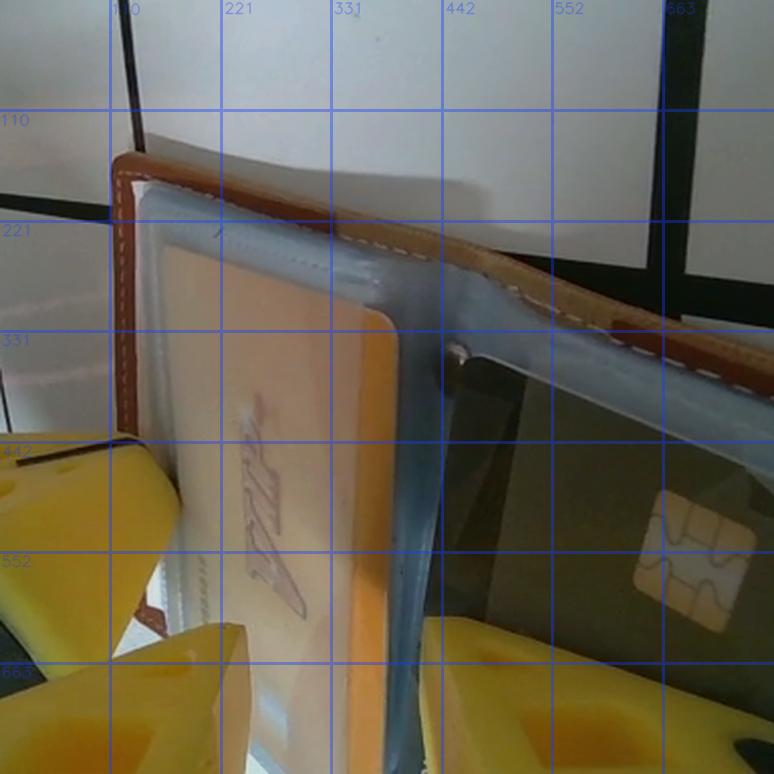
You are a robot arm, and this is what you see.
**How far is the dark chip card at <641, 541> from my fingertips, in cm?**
~3.9 cm.

